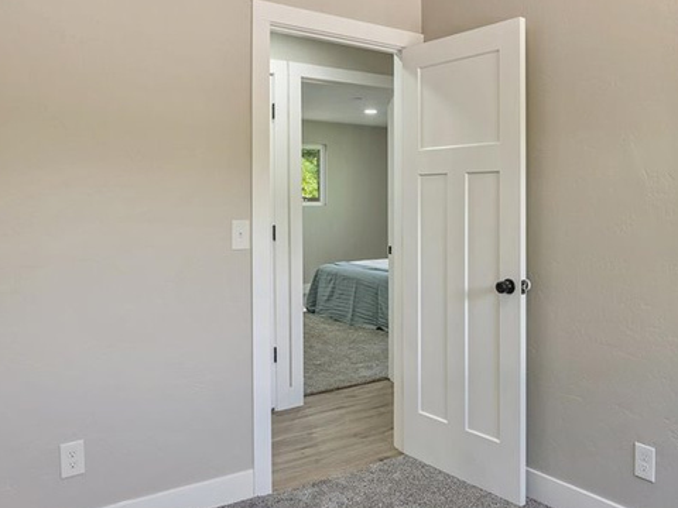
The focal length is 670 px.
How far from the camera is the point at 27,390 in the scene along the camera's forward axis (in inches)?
97.9

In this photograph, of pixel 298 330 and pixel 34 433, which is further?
pixel 298 330

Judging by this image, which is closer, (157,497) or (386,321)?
(157,497)

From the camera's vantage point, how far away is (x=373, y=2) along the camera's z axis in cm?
311

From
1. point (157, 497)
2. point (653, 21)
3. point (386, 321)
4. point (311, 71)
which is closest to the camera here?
point (653, 21)

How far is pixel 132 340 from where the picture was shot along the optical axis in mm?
2658

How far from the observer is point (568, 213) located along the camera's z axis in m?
2.57

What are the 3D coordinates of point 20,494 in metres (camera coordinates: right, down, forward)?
(-1.07, 0.81, 2.51)

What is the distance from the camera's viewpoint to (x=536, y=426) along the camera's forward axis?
280 cm

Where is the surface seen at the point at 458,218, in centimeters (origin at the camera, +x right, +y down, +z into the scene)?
(54, -17, 293)

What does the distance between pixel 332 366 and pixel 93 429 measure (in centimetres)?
260

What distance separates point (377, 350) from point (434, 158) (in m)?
2.72

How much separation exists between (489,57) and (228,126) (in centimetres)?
113

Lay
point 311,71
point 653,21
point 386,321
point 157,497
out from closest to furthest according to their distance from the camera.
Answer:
1. point 653,21
2. point 157,497
3. point 311,71
4. point 386,321

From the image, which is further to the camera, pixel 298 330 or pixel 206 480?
pixel 298 330

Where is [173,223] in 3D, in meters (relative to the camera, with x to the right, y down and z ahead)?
(-0.63, -0.13, 2.69)

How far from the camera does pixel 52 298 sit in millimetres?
2501

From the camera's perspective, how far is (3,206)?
2.39 m

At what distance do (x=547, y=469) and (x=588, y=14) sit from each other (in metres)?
1.84

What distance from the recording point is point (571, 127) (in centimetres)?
253

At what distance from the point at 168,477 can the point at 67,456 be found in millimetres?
398

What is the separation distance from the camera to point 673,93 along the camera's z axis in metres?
2.15

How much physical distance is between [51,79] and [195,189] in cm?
64
